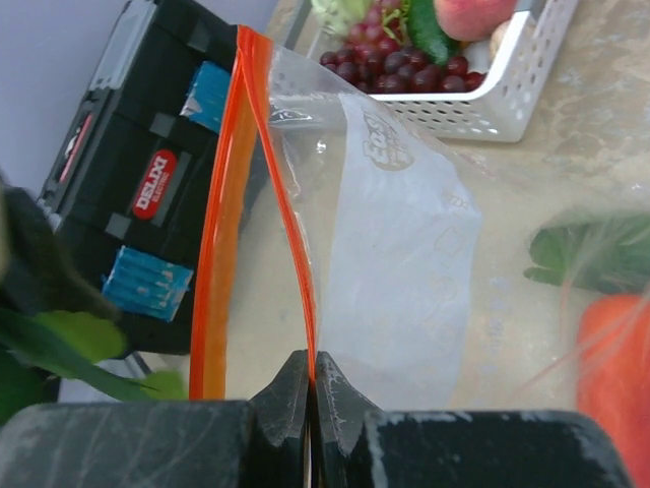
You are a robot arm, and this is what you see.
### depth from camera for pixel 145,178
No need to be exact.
Around 19 inches

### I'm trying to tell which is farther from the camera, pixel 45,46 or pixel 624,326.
Pixel 45,46

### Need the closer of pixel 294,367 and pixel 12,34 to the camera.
Pixel 294,367

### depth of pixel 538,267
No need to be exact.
Around 12 inches

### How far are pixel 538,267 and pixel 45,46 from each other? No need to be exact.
Around 26 inches

